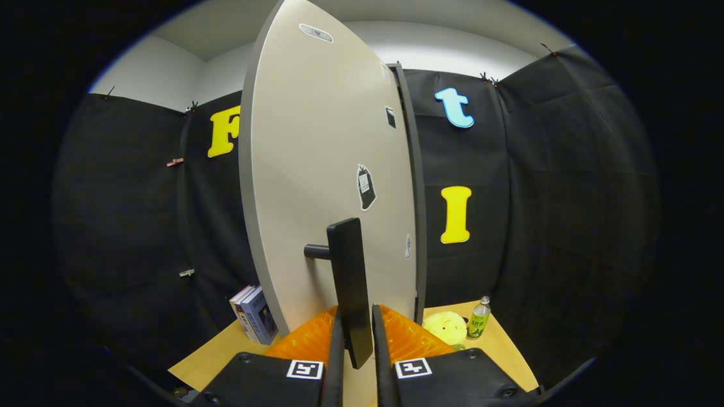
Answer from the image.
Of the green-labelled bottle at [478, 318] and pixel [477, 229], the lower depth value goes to the green-labelled bottle at [478, 318].
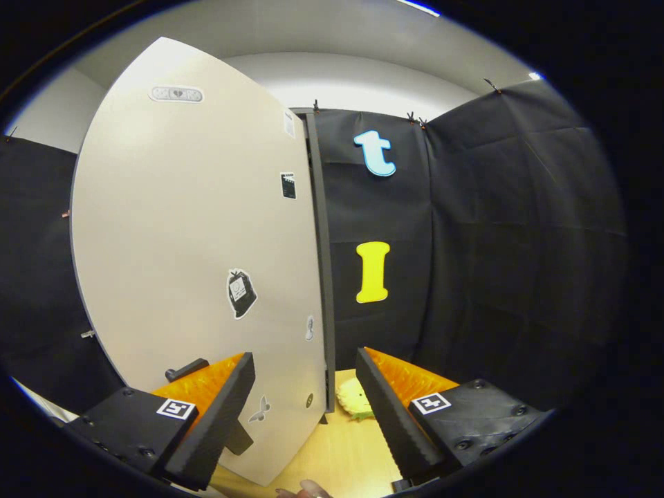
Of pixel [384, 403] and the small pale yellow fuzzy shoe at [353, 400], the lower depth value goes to pixel [384, 403].
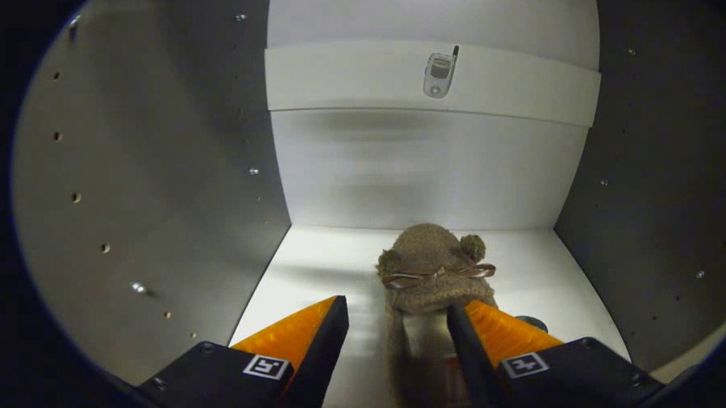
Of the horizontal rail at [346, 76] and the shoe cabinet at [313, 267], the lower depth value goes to the horizontal rail.
